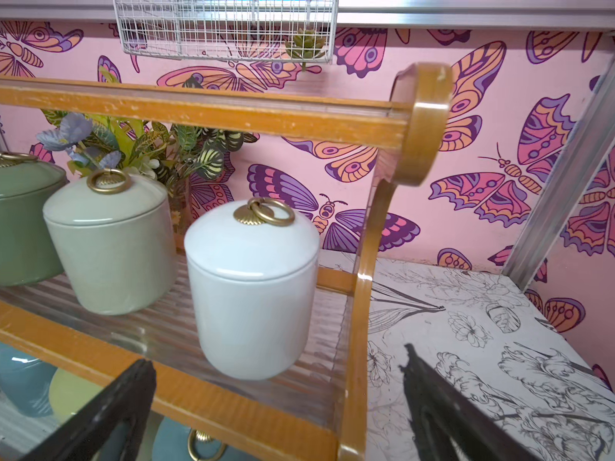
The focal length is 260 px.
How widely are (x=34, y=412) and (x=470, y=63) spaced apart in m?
0.725

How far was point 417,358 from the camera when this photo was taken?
0.317ft

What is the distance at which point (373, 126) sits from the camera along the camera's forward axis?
94 millimetres

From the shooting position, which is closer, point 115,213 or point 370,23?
point 115,213

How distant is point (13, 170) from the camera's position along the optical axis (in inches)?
6.64

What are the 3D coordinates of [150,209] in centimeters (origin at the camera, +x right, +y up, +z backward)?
(-10.5, 1.3, -16.1)

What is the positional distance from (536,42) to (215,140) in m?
0.516

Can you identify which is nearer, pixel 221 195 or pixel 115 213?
pixel 115 213

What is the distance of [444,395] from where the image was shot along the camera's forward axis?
0.079 meters

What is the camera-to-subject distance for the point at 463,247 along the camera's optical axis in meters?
0.593

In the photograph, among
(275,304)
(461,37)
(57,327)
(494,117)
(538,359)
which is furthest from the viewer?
(494,117)

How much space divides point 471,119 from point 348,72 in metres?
0.233

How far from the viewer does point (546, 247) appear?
548 mm

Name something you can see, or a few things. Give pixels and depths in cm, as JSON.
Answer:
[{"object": "white canister", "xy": [253, 287], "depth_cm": 12.0}]

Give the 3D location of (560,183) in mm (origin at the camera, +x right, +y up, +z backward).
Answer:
(439, 78, -511)

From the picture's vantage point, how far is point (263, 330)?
13.4 cm

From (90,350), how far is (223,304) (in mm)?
102

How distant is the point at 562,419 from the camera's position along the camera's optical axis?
333mm
